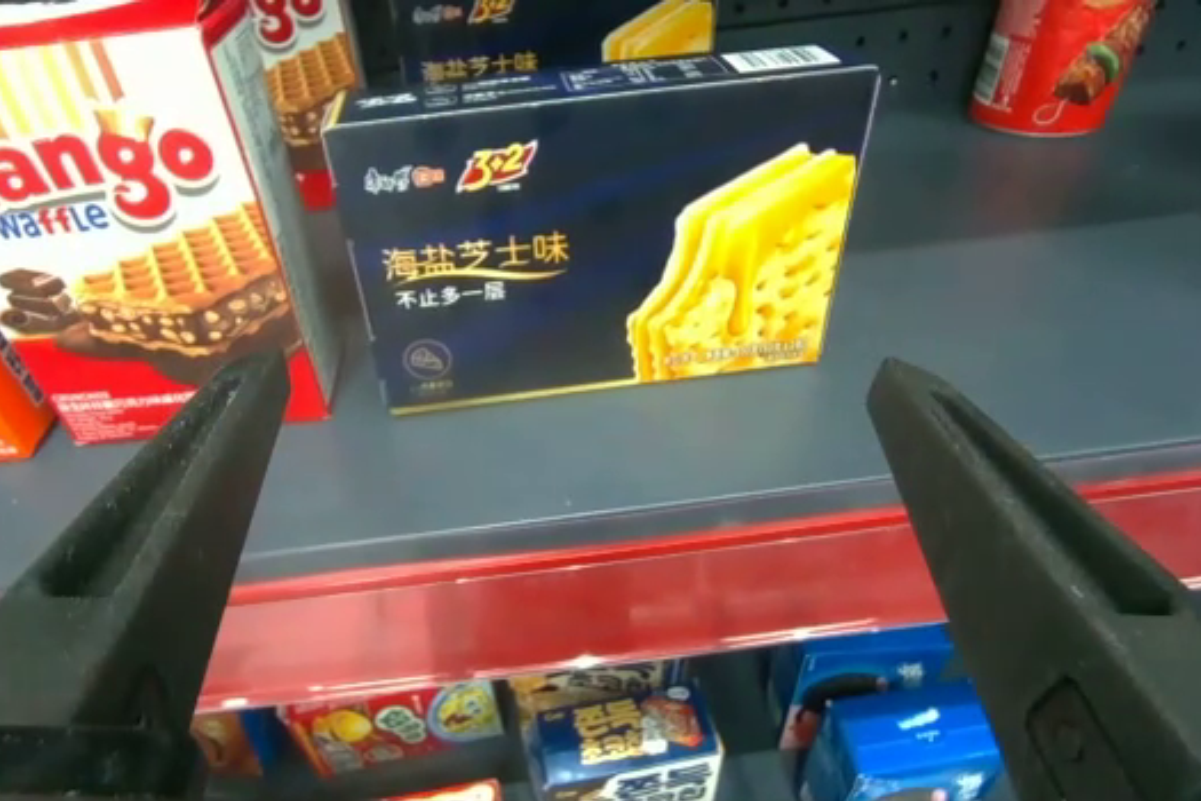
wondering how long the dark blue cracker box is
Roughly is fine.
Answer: ~15 cm
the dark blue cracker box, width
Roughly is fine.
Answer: ~10 cm
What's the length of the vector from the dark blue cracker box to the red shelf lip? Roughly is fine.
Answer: ~11 cm
